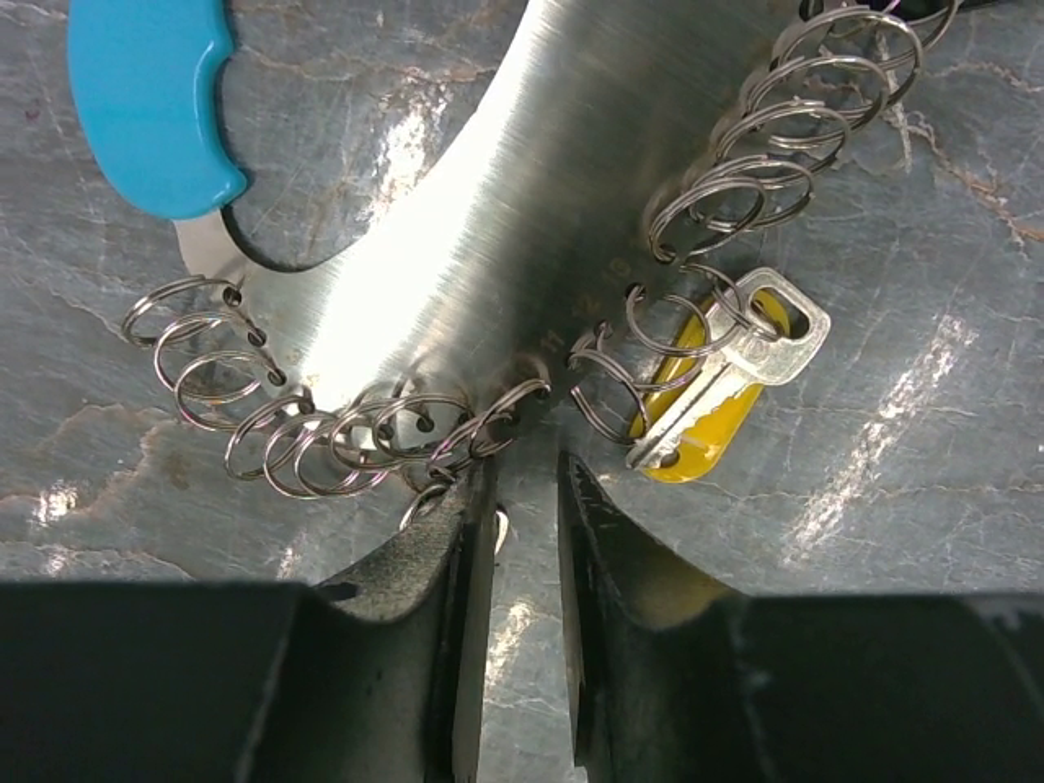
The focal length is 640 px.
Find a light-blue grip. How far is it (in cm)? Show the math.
Position in the image: (149, 98)
Opposite edges: (77, 114), (217, 103)
Apparent size = sqrt((217 - 77)^2 + (114 - 103)^2) = 140 px
True size: about 2.8 cm
Distance from the camera = focal length * true size / apparent size = 640 * 2.8 / 140 = 12.8 cm
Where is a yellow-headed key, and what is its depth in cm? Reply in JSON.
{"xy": [718, 400], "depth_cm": 14.0}
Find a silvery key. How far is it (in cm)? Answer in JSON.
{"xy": [775, 335], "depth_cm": 13.3}
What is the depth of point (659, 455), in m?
0.146
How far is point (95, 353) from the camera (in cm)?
14.2
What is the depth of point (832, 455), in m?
0.148
